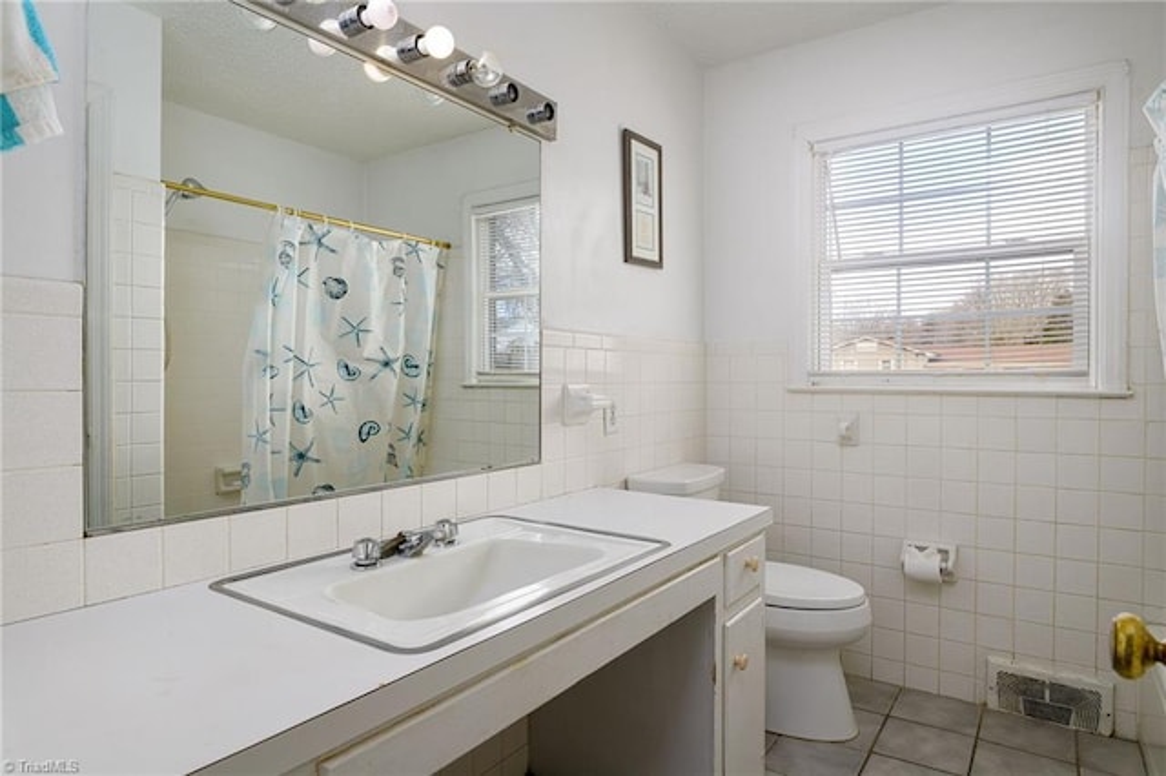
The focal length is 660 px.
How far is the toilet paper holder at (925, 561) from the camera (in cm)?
242.8
